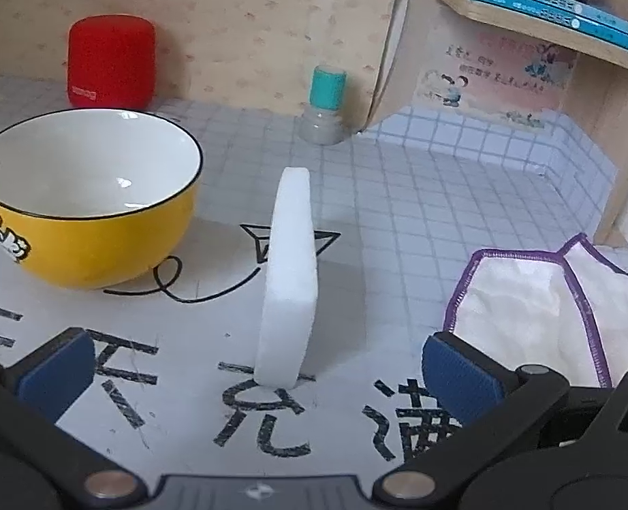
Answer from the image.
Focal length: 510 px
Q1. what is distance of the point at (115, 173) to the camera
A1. 262 mm

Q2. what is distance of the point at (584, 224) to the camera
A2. 377 mm

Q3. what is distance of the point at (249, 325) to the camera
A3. 243 mm

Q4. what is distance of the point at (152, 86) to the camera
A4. 403 mm

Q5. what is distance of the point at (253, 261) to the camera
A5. 281 mm

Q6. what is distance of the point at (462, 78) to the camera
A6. 402 mm

